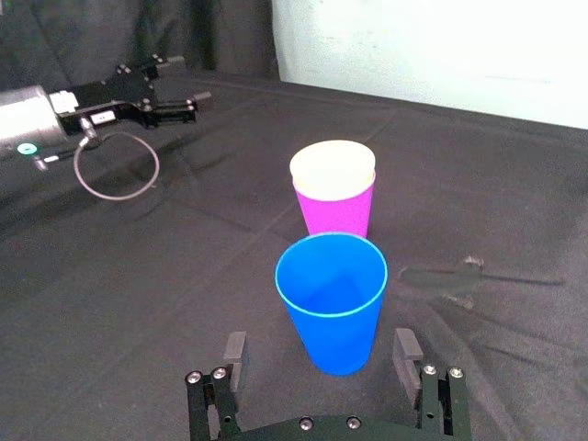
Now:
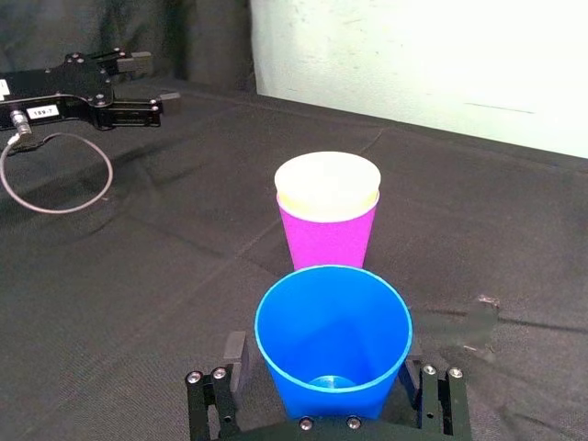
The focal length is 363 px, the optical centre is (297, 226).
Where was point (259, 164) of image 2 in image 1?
[282, 149]
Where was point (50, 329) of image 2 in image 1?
[123, 290]
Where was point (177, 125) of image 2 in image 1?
[209, 115]
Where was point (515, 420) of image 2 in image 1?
[483, 351]
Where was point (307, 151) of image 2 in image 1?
[325, 134]
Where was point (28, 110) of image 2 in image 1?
[92, 117]
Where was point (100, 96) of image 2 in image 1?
[146, 100]
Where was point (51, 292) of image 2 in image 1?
[120, 263]
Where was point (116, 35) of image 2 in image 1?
[149, 31]
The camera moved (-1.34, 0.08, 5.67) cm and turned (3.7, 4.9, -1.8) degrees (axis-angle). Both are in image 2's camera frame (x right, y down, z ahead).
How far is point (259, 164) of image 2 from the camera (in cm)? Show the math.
In image 1: (282, 149)
Lens distortion: small
With the camera's turn undone = (282, 149) rotated by (-3.7, -4.9, 1.8) degrees = (253, 172)
Shift in y = 172 - 164 = 8 px, too small to triangulate
Depth by eye: about 43.6 cm
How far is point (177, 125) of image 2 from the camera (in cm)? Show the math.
In image 1: (209, 115)
Lens distortion: small
With the camera's turn undone = (209, 115) rotated by (-3.7, -4.9, 1.8) degrees = (180, 135)
Shift in y = 135 - 125 = 10 px
Pixels from centre = 135 - 226 = -91 px
Depth = (focal length * move down - pixels from centre * move ahead) / shift = (363 * 0.08 - (-91) * 5.67) / 10 = (29.04 - (-515.97)) / 10 = 545.01 / 10 = 54.5 cm
